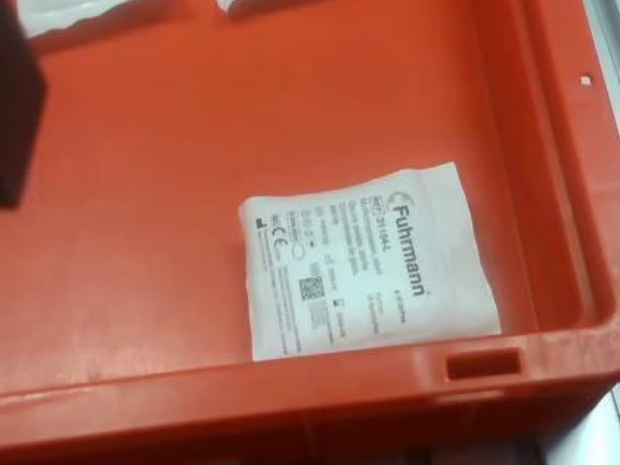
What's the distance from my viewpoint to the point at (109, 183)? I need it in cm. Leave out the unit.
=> 37
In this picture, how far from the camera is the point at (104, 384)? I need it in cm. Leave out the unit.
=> 26
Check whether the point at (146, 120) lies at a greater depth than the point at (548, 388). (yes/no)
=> yes
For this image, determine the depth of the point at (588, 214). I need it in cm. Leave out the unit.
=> 28
